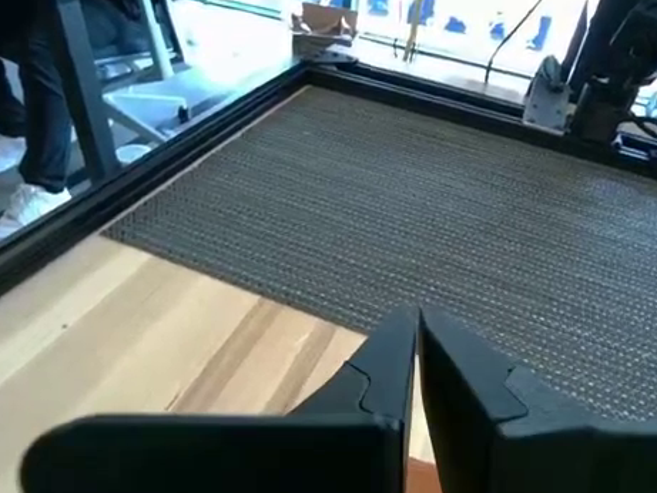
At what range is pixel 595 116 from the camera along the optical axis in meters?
0.497

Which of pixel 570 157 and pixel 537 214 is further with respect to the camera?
pixel 570 157

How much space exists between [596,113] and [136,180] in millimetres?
482

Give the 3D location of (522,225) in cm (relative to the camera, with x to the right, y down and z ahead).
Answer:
(17.7, -1.9, 40.6)

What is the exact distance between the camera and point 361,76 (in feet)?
2.029

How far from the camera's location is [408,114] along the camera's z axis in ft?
1.881

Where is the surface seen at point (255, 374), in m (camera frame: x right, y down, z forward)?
(-0.042, 0.074, 0.273)

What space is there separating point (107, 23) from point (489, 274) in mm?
1613

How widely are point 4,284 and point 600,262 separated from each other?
439mm

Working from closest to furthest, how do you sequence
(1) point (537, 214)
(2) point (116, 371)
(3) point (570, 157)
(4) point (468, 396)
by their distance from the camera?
(4) point (468, 396), (2) point (116, 371), (1) point (537, 214), (3) point (570, 157)

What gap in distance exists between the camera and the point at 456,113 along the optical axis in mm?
562

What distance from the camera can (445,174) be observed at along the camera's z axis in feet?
1.520

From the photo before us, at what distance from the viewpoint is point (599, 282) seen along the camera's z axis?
35.1 cm

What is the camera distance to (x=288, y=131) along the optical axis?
50.7 centimetres

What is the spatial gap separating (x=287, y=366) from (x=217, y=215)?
15.9 centimetres

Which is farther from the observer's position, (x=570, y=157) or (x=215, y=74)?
(x=215, y=74)

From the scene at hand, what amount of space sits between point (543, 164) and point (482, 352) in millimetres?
490

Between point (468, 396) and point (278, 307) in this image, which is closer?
point (468, 396)

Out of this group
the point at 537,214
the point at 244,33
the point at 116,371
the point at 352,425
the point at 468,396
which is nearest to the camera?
the point at 352,425

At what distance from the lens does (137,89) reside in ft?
6.682

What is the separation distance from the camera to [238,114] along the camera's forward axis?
508mm

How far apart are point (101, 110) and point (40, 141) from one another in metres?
0.287

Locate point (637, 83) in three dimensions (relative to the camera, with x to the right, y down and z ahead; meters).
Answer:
(0.329, -0.174, 0.458)
